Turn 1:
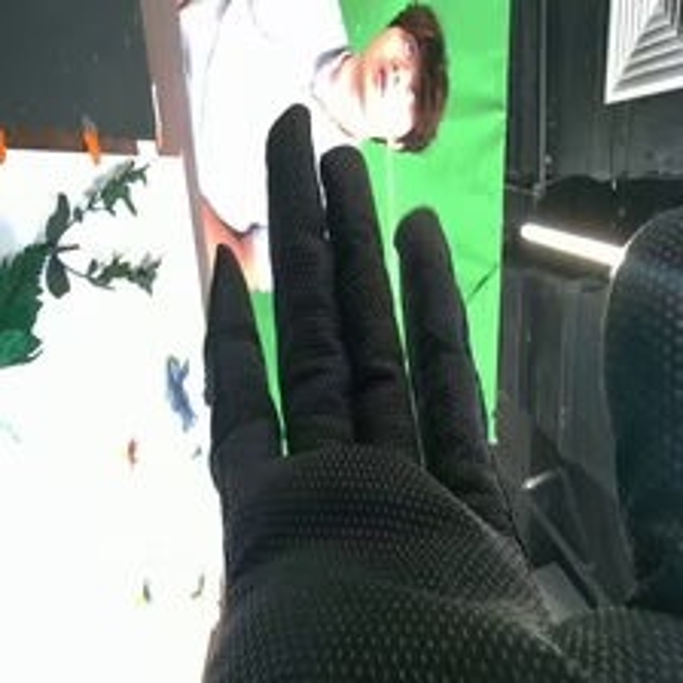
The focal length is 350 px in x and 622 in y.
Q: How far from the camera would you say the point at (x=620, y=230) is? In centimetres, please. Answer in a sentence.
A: It's about 200.6 centimeters away.
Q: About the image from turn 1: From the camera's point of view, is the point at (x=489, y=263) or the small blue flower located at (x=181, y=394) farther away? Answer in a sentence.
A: The point at (x=489, y=263) lies farther out.
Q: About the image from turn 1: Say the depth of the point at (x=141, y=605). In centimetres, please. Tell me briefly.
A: Depth: 24.9 centimeters.
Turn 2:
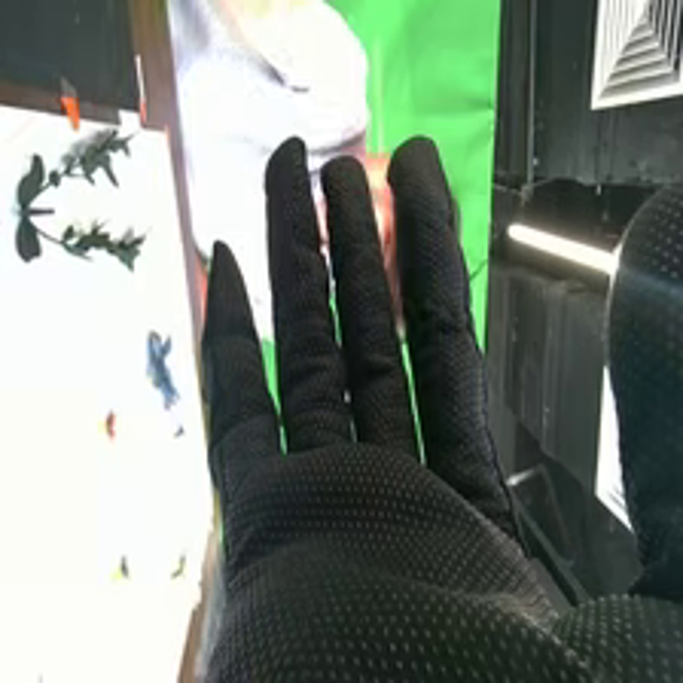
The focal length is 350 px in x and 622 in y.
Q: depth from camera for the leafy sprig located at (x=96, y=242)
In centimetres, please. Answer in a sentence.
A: It's 24.6 centimeters away.
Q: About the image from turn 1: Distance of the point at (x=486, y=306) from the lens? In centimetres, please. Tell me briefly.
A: 166.7 centimeters from the camera.
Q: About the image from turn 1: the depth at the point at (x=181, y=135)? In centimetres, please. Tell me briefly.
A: Roughly 42.6 centimeters.
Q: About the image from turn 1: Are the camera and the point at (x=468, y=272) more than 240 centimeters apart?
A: no
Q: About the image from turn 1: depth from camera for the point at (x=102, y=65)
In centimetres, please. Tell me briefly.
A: 25.5 centimeters, roughly.
